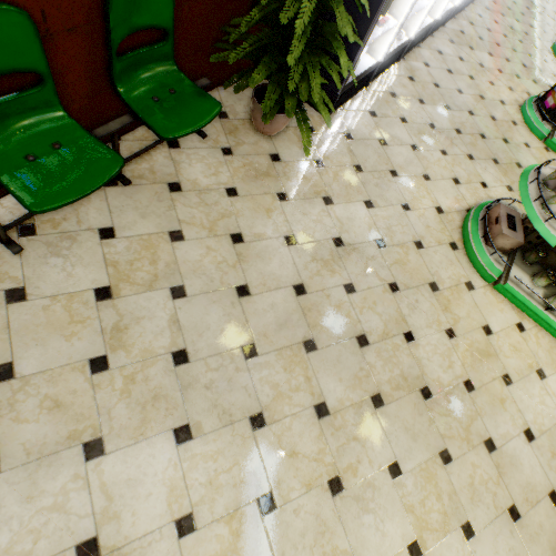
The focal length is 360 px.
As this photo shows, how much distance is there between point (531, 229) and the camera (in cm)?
335

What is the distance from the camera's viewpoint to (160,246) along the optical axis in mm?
2558

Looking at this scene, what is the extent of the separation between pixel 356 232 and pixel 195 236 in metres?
1.41

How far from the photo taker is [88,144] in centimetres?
214

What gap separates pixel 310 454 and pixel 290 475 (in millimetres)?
173

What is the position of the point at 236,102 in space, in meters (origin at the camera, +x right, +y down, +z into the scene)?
(-0.39, -1.69, 3.44)

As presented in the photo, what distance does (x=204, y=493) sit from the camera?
6.54 feet

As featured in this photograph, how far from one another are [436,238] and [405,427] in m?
1.89

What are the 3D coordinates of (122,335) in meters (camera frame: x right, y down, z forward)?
(-0.93, 0.35, 2.23)

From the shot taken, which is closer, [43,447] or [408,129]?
[43,447]

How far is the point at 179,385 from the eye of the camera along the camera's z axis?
2197 millimetres

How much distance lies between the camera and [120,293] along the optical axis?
2.34m

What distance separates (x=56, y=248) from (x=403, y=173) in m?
3.23

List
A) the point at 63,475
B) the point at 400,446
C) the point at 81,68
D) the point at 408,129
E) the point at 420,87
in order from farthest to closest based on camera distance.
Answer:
the point at 420,87, the point at 408,129, the point at 400,446, the point at 81,68, the point at 63,475

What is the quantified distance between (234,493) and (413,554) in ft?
3.88

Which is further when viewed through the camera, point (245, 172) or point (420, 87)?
point (420, 87)

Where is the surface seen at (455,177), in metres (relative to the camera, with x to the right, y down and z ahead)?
(2.09, -1.19, 4.01)

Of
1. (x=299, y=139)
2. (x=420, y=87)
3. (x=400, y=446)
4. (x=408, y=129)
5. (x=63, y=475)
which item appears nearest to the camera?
(x=63, y=475)

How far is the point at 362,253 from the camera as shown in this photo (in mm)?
3076

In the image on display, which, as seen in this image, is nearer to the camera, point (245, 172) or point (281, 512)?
point (281, 512)

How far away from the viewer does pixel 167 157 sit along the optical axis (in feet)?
9.57

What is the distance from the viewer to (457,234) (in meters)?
3.57

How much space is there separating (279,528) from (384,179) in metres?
3.11
